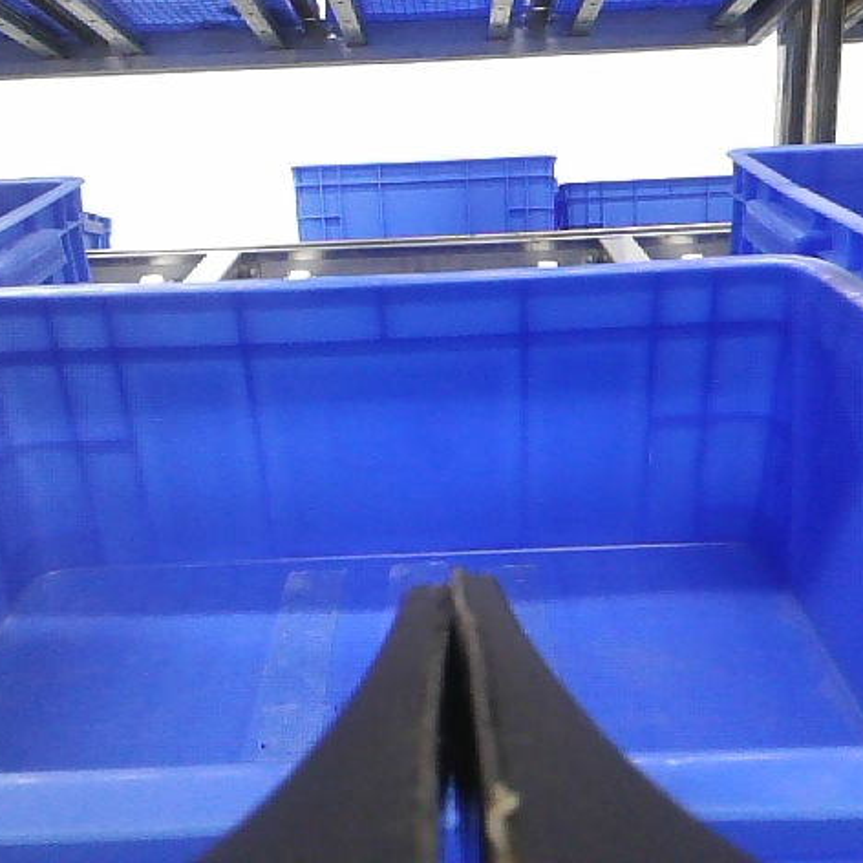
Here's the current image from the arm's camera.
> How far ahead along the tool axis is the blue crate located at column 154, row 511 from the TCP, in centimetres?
Close to 33.6cm.
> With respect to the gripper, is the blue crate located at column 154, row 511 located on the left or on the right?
It's left for the blue crate located at column 154, row 511.
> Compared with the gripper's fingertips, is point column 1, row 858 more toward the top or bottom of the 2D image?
Point column 1, row 858 is nearer the bottom of the 2D image than the gripper's fingertips.
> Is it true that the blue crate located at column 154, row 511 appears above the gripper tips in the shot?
Yes.
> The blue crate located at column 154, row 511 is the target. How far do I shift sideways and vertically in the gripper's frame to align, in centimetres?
The gripper should go 15.7cm to the left and 15.4cm down.
